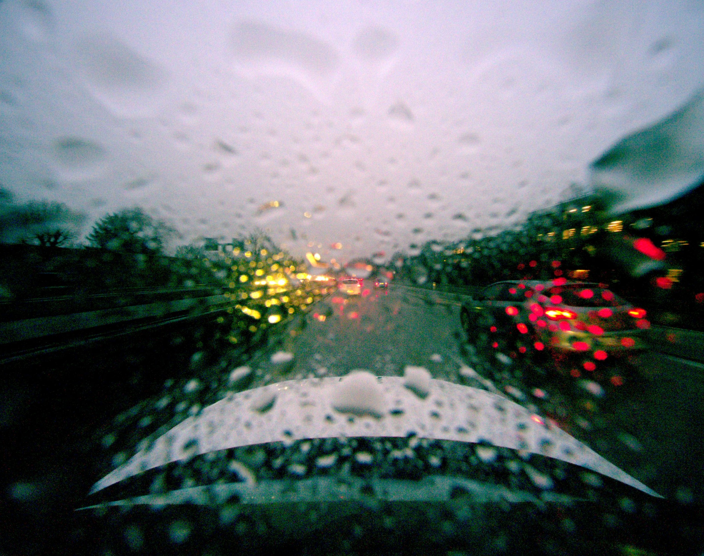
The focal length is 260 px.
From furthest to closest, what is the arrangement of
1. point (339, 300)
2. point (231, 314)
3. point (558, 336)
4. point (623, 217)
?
point (623, 217) → point (339, 300) → point (231, 314) → point (558, 336)

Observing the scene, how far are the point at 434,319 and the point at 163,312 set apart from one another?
313 inches

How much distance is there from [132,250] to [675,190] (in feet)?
212

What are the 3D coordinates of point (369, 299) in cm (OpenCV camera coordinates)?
(91, 162, 1925)

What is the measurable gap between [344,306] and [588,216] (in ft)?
91.4

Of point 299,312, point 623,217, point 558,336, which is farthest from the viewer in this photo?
point 623,217

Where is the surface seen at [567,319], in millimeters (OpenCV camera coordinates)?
(3119, 636, 3907)

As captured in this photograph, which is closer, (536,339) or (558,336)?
(558,336)

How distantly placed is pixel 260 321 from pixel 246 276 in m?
62.1

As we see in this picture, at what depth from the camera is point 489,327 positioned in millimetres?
6129

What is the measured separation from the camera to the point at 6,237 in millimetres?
26049

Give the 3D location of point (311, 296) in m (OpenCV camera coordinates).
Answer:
(-3.64, 1.57, 20.97)

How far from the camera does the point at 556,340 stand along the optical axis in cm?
404

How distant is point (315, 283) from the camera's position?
25026 millimetres

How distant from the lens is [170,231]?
42709 millimetres

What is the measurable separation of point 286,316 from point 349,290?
9468 mm

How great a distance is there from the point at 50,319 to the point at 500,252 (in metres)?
47.9

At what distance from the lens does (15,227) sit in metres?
26.3

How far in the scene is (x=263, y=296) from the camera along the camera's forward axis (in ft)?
34.0

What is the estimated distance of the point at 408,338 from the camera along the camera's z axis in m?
6.43

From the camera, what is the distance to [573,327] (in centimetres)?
375

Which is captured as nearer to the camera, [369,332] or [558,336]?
[558,336]
